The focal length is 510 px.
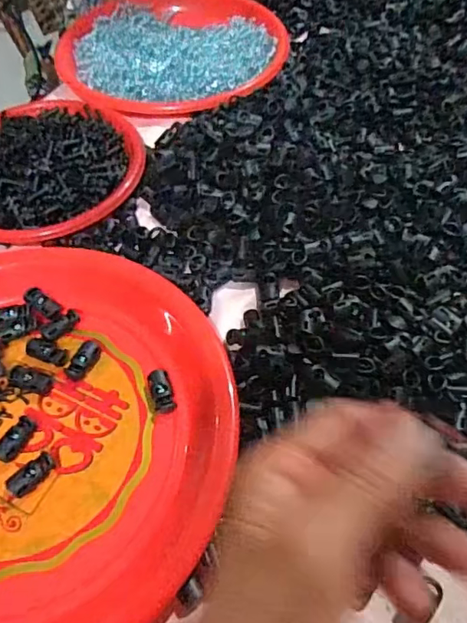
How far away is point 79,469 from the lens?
290 millimetres

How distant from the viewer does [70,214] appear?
0.39 metres

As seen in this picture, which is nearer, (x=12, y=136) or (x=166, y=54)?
(x=12, y=136)

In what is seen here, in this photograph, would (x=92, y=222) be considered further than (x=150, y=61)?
No

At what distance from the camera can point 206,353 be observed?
0.32 m

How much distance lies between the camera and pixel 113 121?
446 mm

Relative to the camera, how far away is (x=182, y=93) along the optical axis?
46.8cm

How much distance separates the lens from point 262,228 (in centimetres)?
36.5

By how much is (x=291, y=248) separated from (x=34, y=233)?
0.19m

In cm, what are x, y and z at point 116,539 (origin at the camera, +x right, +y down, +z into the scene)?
(-6.2, 12.1, 26.8)

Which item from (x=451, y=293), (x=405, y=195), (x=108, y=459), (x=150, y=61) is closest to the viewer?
(x=108, y=459)

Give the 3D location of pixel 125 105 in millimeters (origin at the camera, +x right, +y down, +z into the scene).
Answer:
(-96, -184, 462)

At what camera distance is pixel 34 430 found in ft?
0.99

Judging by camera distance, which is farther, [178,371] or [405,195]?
[405,195]

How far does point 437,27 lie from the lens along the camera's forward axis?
0.49m

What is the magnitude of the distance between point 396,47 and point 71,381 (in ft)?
1.31

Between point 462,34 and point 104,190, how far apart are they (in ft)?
1.17

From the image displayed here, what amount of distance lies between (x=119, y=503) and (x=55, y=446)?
5.2 cm

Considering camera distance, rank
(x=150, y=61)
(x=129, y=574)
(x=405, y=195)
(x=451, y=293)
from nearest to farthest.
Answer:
(x=129, y=574), (x=451, y=293), (x=405, y=195), (x=150, y=61)

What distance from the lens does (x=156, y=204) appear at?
404 mm

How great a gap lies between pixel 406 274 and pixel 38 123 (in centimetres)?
30.4

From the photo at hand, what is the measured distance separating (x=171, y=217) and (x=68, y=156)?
97 millimetres

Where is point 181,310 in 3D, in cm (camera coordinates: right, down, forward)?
(-3.4, -0.1, 33.8)
